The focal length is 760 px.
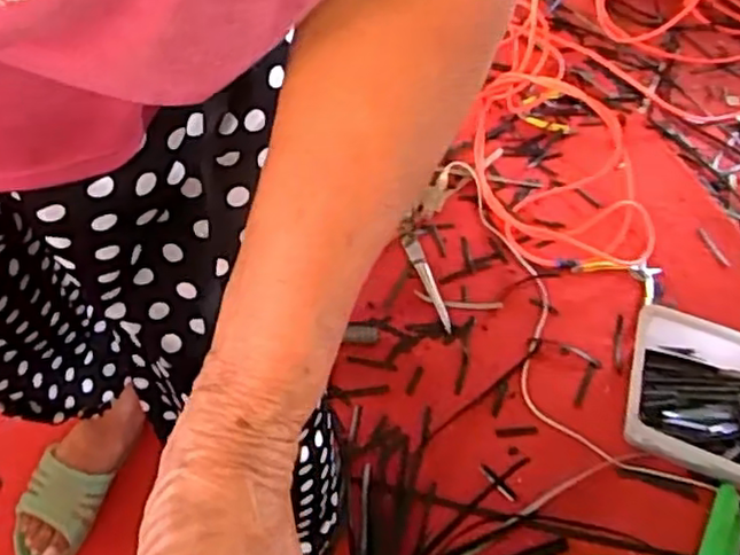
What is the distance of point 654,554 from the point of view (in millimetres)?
1003

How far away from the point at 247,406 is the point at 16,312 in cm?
43.3

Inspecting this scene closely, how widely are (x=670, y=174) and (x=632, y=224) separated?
0.198m

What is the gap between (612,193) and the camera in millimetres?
1377

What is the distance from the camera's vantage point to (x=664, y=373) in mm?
1181

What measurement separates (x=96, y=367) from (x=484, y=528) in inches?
20.84

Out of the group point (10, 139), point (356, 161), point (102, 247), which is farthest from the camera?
point (102, 247)

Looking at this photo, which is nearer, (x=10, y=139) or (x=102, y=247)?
(x=10, y=139)

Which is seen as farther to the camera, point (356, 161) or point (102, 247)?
point (102, 247)

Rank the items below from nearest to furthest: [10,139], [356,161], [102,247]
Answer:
1. [356,161]
2. [10,139]
3. [102,247]

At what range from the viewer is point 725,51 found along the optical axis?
1698 mm

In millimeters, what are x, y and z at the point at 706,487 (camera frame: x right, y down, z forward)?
(426, 262, 1072)

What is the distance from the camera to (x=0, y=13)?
179 millimetres

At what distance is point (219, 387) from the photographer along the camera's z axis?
0.264m

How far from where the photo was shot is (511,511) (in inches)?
40.78

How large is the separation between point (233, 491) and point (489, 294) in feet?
3.287

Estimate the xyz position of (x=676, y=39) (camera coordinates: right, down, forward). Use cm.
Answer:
(69.2, -55.3, 174.9)

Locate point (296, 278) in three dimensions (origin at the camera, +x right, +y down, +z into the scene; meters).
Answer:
(-0.026, -0.001, 0.262)

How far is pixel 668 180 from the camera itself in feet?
4.713

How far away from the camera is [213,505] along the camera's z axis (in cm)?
24.3

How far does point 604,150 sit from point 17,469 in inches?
41.80

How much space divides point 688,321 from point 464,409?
37.9cm
